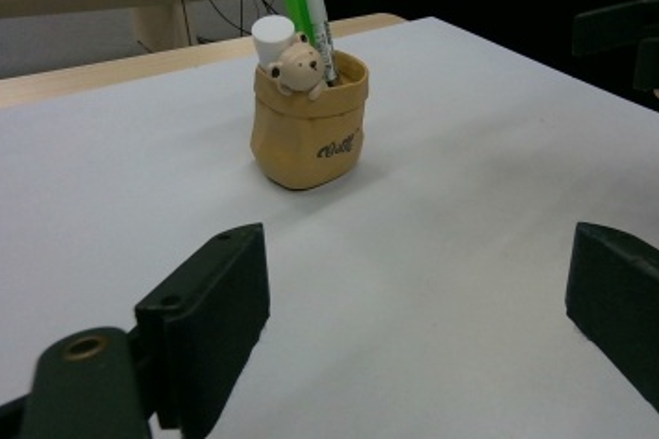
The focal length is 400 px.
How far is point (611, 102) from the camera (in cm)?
50.2
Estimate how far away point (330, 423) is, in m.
0.182
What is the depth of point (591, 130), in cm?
43.8
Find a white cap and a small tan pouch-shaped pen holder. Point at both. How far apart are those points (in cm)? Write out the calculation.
White cap: at (271, 30), depth ≈ 23.5 cm
Small tan pouch-shaped pen holder: at (306, 136), depth ≈ 26.4 cm
Offset in the image plane ≈ 5.8 cm
Depth offset = 26.4 - 23.5 = 2.9 cm
Total distance = sqrt(offset in the image plane^2 + depth offset^2) = sqrt(5.8^2 + 2.9^2) = 6.5 cm
